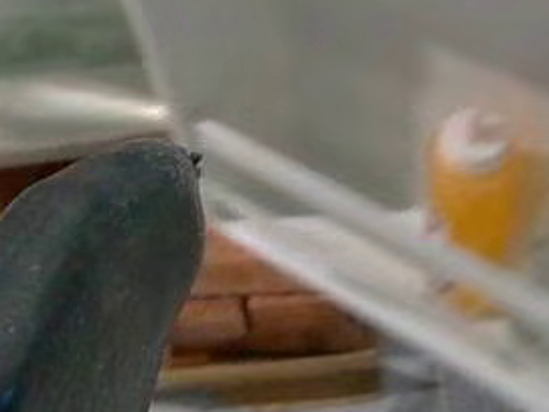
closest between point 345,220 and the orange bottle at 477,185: the orange bottle at 477,185
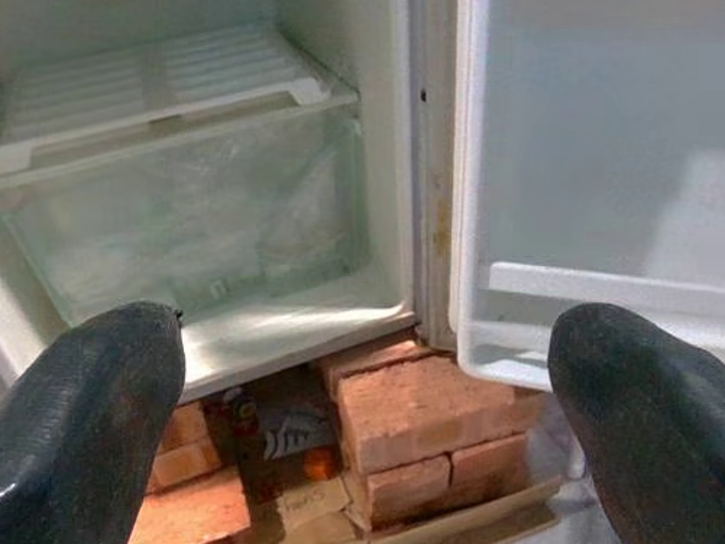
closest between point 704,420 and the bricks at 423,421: point 704,420
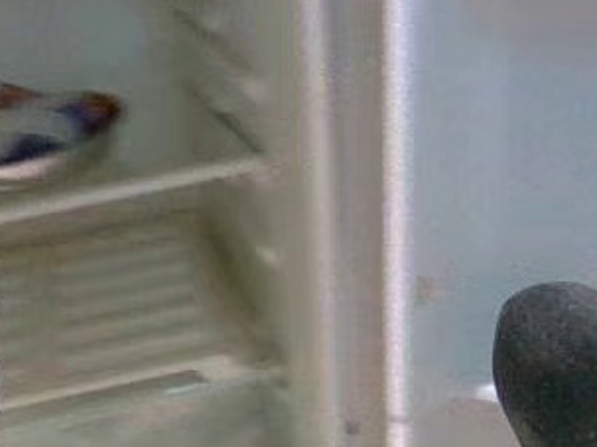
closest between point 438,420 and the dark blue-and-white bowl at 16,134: point 438,420
